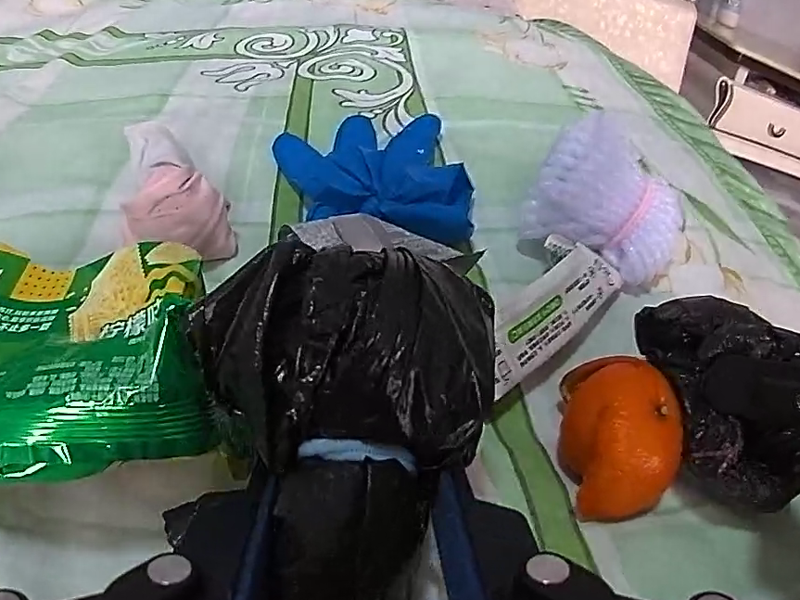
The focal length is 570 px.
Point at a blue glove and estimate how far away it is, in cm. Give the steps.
Position in the image: (376, 170)
Edges: (289, 183), (471, 183)
Apparent span = 471 − 289 = 182 px
Physical span ≈ 9.3 cm
Distance = focal length × physical span / apparent span = 570 × 9.3 / 182 = 29.1 cm
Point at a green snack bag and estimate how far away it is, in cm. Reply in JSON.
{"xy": [24, 374], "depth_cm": 12.1}
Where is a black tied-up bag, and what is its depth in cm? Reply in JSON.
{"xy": [349, 364], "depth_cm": 10.7}
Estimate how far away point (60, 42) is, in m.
0.464
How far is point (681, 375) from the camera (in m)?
0.171
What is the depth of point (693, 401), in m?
0.163
